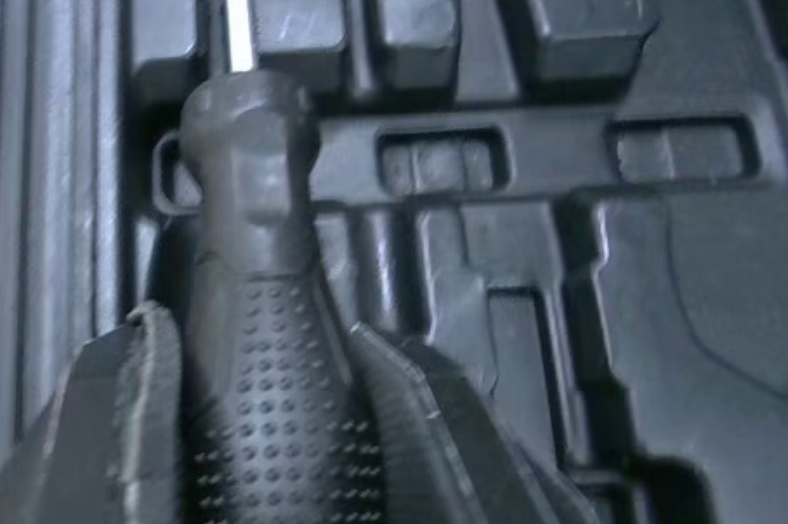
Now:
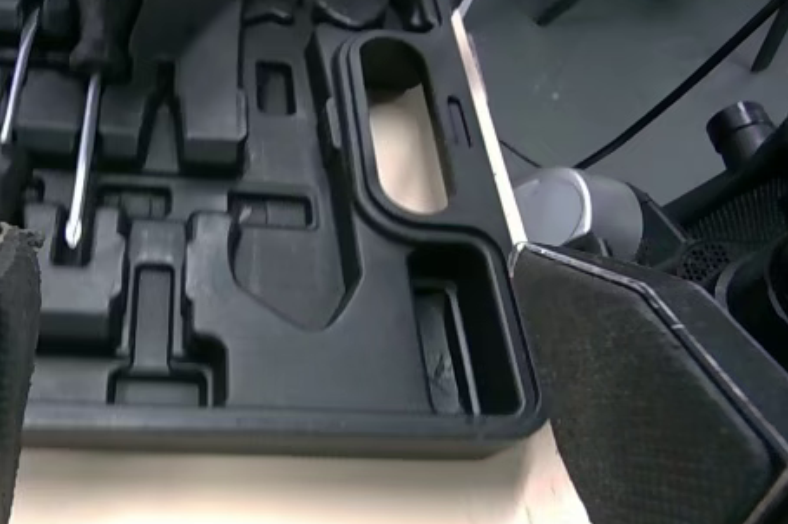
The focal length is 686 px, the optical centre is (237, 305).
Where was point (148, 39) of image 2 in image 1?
out of view
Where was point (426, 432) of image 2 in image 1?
out of view
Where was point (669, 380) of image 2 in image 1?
on the gripper
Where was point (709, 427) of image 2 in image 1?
on the gripper
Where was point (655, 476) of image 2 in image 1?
on the gripper
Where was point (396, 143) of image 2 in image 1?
out of view
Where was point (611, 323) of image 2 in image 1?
on the gripper
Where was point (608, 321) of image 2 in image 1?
on the gripper
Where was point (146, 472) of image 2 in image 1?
out of view
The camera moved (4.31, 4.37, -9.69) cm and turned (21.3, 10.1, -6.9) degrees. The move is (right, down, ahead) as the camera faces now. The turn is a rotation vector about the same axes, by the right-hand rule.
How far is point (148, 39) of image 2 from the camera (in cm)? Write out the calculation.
Same point in image 1: out of view, so can't triangulate
Depth ~ 26.6 cm
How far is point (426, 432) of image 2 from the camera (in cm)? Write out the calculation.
Same point in image 1: out of view, so can't triangulate
Depth ~ 18.8 cm
